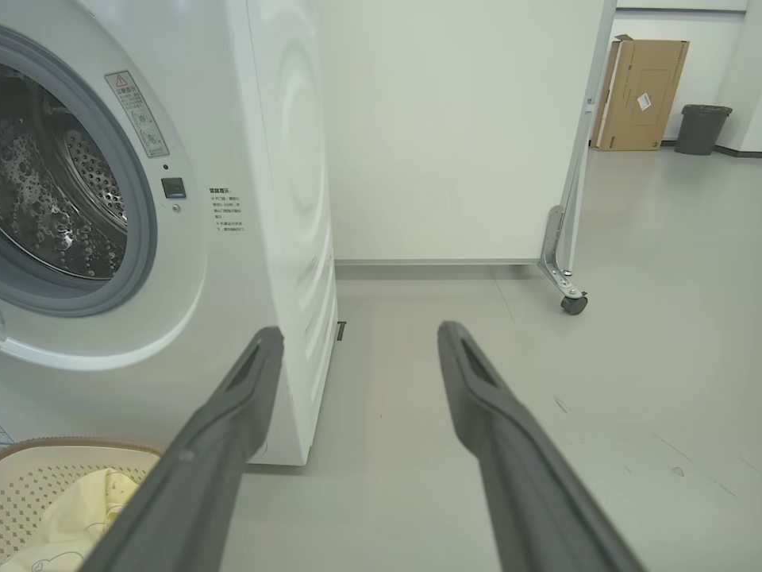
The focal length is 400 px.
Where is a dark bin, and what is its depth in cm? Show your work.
Location: (702, 116)
Opposite edges: (681, 125), (719, 133)
Size in the image = sqrt((719 - 681)**2 + (133 - 125)**2) = 39 px
Actual size ~ 23.6 cm
Distance from the camera = focal length * actual size / size in the image = 400 * 23.6 / 39 = 242.1 cm
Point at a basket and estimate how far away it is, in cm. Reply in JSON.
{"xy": [22, 477], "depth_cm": 51.3}
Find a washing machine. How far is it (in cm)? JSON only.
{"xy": [110, 120], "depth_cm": 36.9}
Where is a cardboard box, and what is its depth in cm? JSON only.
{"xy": [646, 60], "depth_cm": 236.9}
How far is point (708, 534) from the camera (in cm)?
50.1
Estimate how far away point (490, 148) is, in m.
0.95
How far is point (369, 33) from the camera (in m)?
0.84
